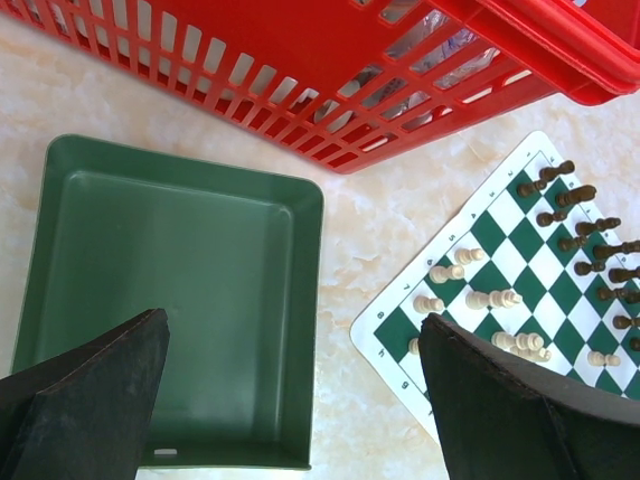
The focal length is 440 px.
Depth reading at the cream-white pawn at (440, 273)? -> approx. 40.5 cm
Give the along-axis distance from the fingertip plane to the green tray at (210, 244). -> approx. 15.4 cm
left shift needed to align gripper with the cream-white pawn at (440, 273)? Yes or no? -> no
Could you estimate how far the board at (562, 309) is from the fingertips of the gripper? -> approx. 42.7 cm
